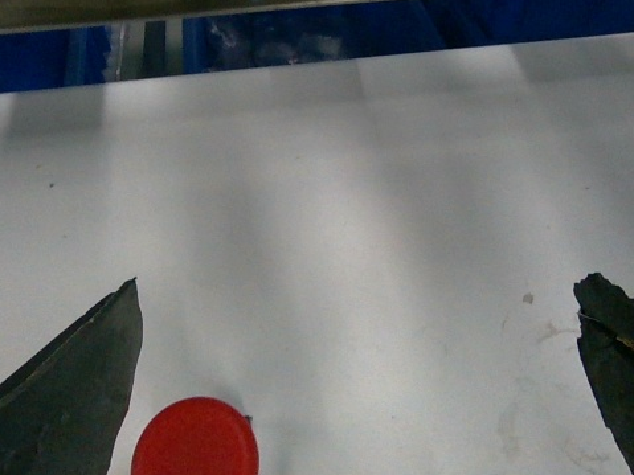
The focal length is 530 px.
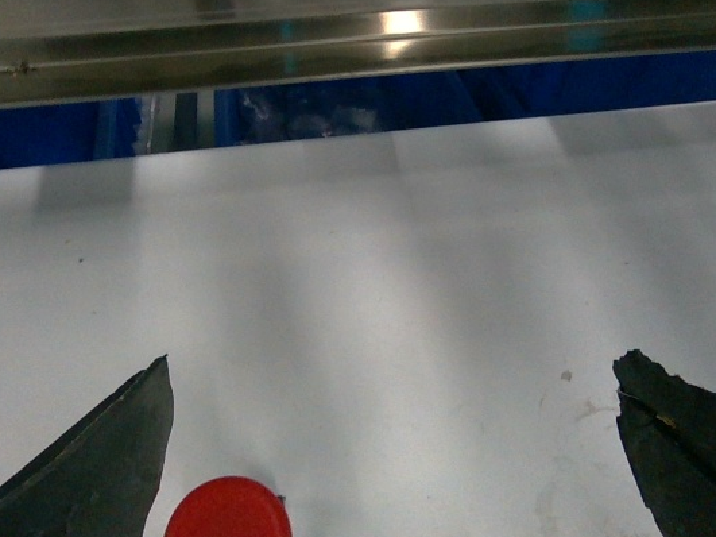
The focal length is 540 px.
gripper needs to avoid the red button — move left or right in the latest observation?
Right
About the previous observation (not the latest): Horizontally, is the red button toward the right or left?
Left
